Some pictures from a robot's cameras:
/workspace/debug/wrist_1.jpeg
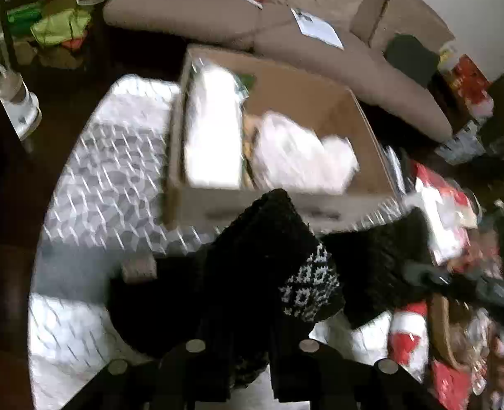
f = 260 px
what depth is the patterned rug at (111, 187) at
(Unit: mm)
369
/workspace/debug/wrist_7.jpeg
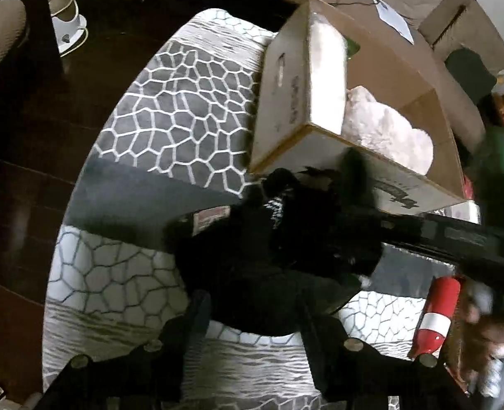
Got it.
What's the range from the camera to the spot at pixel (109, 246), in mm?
253
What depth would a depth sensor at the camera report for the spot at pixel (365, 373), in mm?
58
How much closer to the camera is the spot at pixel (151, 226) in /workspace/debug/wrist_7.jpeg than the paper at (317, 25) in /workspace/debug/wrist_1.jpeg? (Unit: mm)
693
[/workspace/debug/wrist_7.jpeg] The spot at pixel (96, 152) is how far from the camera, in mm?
265
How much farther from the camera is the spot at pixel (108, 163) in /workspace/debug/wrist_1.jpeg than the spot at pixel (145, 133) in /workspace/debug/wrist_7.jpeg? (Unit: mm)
88
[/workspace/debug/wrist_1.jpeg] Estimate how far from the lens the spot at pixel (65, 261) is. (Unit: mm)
292
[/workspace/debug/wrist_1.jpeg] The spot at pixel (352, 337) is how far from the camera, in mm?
395
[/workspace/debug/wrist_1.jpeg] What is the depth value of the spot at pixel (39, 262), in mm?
274
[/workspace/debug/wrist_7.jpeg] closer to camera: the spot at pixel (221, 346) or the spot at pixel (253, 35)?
spot at pixel (221, 346)
